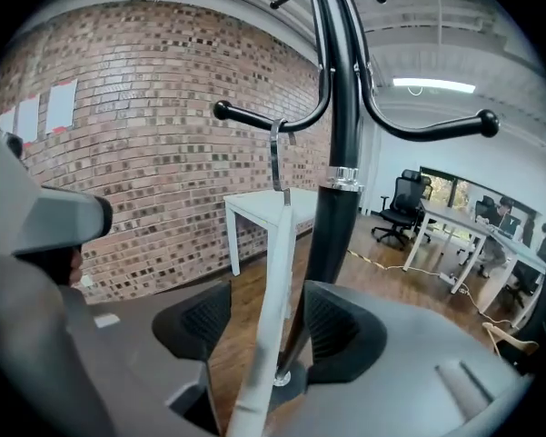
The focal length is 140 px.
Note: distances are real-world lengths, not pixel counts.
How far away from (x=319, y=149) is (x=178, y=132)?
62.05 inches

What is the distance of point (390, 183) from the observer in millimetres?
2453

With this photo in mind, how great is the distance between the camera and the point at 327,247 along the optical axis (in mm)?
152

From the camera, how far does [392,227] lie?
186.3cm

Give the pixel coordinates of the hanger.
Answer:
(276, 257)

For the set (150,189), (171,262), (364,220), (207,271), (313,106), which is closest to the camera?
(150,189)

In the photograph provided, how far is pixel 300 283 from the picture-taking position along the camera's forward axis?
3.835ft

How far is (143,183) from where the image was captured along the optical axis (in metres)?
0.610

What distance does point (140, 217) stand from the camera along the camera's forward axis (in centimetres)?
64.7

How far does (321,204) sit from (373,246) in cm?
214.3

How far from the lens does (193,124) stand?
0.689m

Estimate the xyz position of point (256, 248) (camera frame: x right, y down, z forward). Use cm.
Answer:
(-16.9, 31.3, 140.7)

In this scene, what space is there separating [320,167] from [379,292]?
63.20 inches

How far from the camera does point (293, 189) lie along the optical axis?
4.507 feet

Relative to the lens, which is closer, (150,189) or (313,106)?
(150,189)

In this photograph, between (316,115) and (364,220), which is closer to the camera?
(316,115)

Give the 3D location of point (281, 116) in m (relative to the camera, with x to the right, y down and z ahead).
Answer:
(0.082, -0.945, 1.100)

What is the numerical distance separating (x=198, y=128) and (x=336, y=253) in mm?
1006
